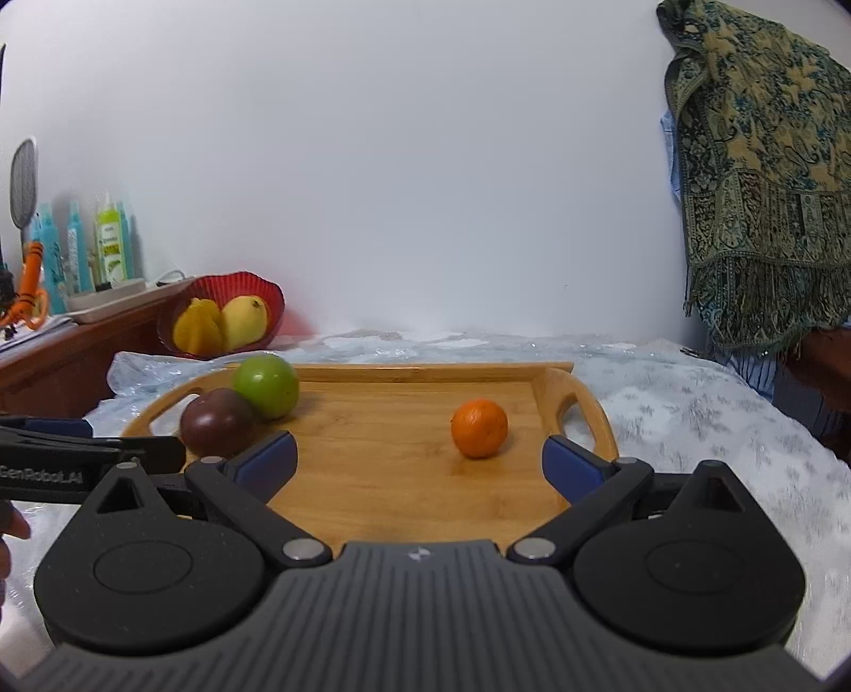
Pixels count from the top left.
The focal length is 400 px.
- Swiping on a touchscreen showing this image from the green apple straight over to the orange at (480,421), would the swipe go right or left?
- Right
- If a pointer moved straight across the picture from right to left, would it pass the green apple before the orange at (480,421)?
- No
